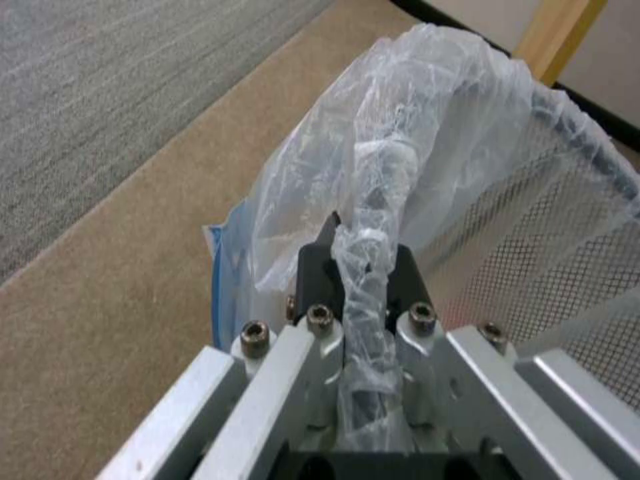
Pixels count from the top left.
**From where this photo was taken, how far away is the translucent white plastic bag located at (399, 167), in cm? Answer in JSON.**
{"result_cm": 11}

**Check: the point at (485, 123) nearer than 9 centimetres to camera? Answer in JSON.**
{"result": false}

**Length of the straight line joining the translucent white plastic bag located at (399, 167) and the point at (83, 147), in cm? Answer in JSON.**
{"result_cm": 57}

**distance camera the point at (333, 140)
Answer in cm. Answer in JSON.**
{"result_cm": 14}

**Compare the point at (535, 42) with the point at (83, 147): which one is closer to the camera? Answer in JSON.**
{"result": "point at (83, 147)"}

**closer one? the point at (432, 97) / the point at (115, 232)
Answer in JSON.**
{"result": "point at (432, 97)"}

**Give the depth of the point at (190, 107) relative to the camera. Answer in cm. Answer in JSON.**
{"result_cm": 62}

